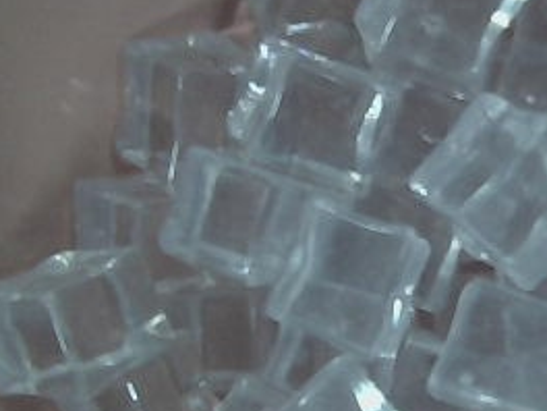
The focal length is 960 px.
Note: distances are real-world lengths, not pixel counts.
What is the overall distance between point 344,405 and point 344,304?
17mm

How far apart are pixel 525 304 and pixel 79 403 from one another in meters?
0.079

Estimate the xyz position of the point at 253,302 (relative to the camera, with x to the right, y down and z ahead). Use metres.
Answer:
(-0.003, 0.017, 0.174)

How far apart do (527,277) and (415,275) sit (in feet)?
0.062

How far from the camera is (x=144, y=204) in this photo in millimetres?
180

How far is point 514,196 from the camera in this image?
16.0 centimetres

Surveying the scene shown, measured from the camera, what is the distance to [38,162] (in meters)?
0.176

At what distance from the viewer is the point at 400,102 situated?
0.548 ft

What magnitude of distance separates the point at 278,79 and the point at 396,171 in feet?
0.089

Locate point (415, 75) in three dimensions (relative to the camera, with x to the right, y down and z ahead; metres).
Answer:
(0.024, -0.022, 0.167)

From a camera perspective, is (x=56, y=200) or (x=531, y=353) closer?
(x=531, y=353)

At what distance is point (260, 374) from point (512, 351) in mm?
46

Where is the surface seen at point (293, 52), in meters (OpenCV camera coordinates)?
(0.004, -0.027, 0.175)

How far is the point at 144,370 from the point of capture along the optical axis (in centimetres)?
17.2

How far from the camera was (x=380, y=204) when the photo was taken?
165 millimetres

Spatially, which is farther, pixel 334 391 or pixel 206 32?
pixel 206 32

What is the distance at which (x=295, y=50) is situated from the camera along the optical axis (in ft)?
0.575

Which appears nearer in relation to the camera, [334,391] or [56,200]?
[334,391]

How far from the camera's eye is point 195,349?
0.175 m

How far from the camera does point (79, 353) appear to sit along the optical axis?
0.553 ft

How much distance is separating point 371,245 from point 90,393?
2.16 inches
